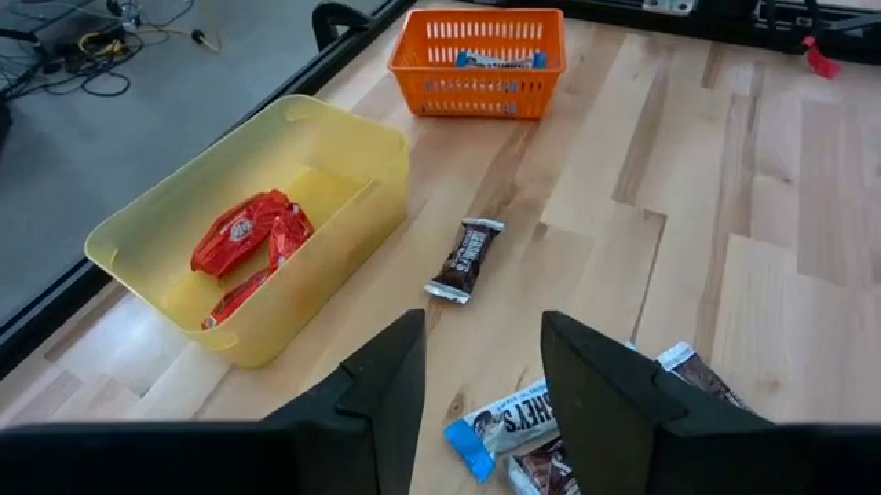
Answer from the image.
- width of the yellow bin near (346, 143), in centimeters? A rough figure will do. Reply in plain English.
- Just about 14 centimetres.
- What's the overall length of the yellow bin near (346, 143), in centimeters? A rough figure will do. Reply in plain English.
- Approximately 20 centimetres.
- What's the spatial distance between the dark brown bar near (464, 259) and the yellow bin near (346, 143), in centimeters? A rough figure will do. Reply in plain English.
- roughly 14 centimetres
